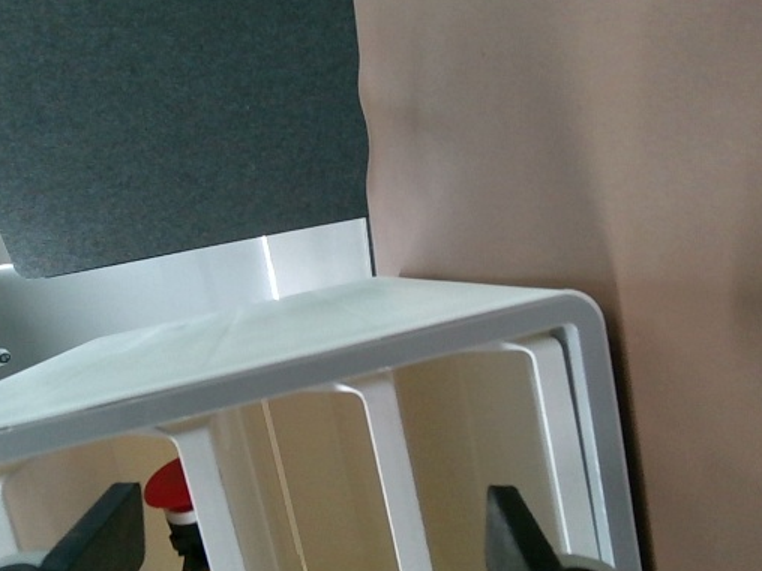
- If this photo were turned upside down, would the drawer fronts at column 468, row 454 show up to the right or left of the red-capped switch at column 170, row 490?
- left
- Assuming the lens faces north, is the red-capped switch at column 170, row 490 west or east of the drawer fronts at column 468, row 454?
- west
